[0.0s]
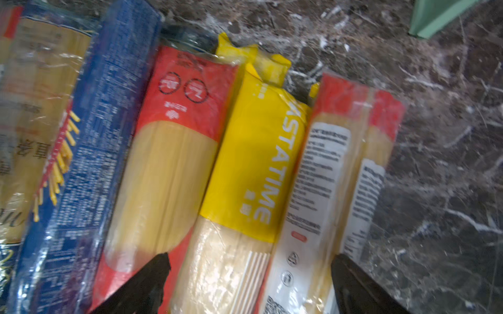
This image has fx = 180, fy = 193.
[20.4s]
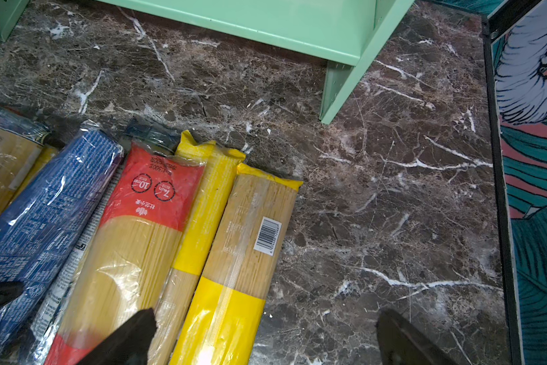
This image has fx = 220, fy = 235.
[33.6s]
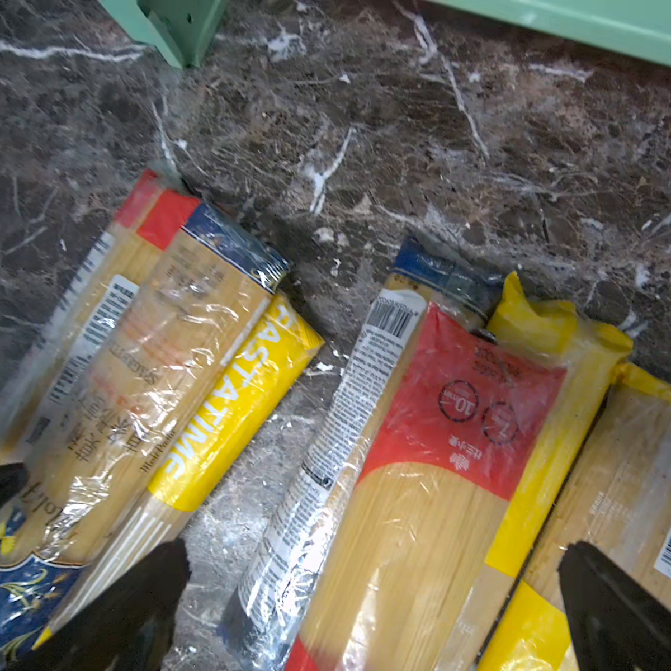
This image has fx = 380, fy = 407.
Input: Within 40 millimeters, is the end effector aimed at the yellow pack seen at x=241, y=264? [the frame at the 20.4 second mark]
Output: no
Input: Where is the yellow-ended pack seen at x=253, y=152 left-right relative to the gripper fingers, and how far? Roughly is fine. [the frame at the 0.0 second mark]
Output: 6 millimeters right, roughly.
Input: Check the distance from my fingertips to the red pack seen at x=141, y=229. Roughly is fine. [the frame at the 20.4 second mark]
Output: It measures 182 millimeters.
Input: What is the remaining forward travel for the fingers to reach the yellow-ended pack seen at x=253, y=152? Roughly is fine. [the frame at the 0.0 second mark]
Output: 95 millimeters from the fingertips.
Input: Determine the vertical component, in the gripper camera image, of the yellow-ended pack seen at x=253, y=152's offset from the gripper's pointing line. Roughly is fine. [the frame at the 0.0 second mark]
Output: Target offset 19 millimeters up.
